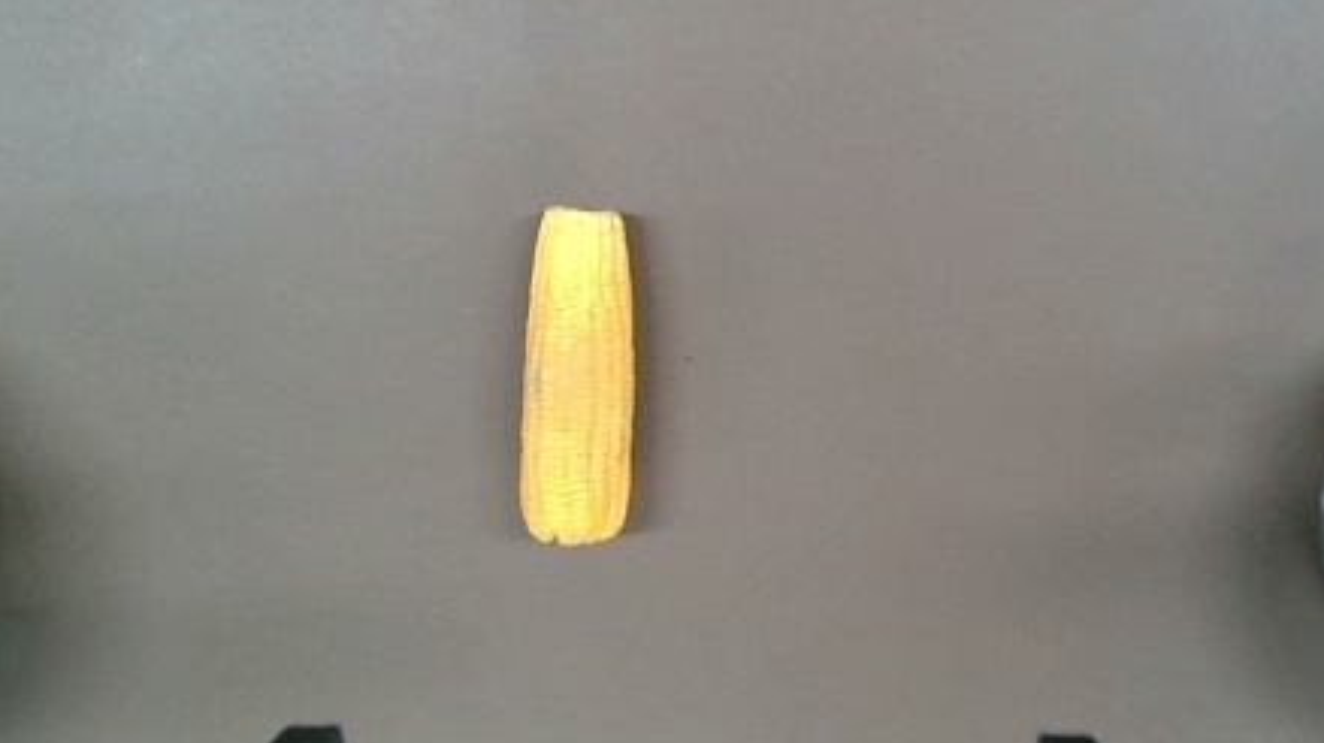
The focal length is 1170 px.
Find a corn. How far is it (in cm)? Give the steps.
Pixel: (578, 363)
Edge pixels: (572, 543), (586, 214)
Size in the image = sqrt((586 - 572)^2 + (543 - 214)^2) = 329 px
True size: about 14.9 cm
Depth = focal length * true size / size in the image = 1170 * 14.9 / 329 = 53.0 cm
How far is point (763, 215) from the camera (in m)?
0.55
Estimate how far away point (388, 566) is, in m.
0.58
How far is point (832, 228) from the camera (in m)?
0.55
